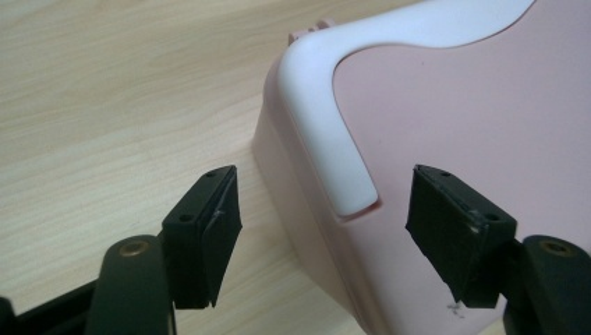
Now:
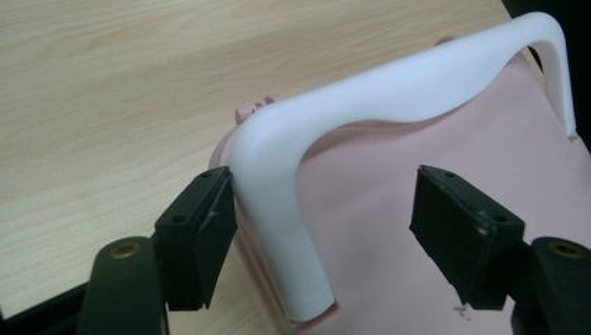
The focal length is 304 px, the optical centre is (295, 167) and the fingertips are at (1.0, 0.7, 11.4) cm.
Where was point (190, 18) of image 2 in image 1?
out of view
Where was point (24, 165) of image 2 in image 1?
[88, 110]
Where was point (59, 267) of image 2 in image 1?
[122, 202]
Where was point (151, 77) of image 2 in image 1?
[195, 29]
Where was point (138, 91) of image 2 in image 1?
[184, 43]
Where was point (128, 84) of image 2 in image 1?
[175, 36]
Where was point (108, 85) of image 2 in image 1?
[156, 37]
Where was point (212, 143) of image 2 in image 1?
[254, 93]
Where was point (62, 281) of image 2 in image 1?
[125, 214]
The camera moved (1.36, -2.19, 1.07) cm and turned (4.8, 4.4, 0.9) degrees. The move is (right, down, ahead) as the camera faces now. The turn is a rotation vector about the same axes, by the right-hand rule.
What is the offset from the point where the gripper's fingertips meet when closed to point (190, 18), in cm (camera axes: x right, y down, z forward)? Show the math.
Match in image 1: out of view, so can't triangulate
Estimated depth ~ 29.1 cm
Right of the camera ~ -10.2 cm
Down from the camera ~ -14.4 cm
From the fingertips = (right, down, depth) - fingertips = (-10.2, -14.4, 29.1) - (1.0, 0.7, 11.4) = (-11.2, -15.1, 17.7) cm
Would the fingertips close on that exact spot? no
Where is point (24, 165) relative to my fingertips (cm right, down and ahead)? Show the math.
Match in image 1: (88, 110)
Lens distortion: small
Corrected for the turn = (88, 110) rotated by (-4.8, -4.4, -0.9) degrees = (54, 137)
Disparity in x = 54 - 24 = 30 px
Pixels from centre = 54 - 295 = -241 px
Depth = (focal length * move right - pixels from centre * move ahead) / disparity = (304 * 1.36 - (-241) * 1.07) / 30 = (413.44 - (-257.87)) / 30 = 671.31 / 30 = 22.4 cm
Right of the camera ~ -20.3 cm
Down from the camera ~ -0.2 cm
From the fingertips = (right, down, depth) - fingertips = (-20.3, -0.2, 22.4) - (1.0, 0.7, 11.4) = (-21.3, -0.9, 11.0) cm
Would the fingertips close on that exact spot? no
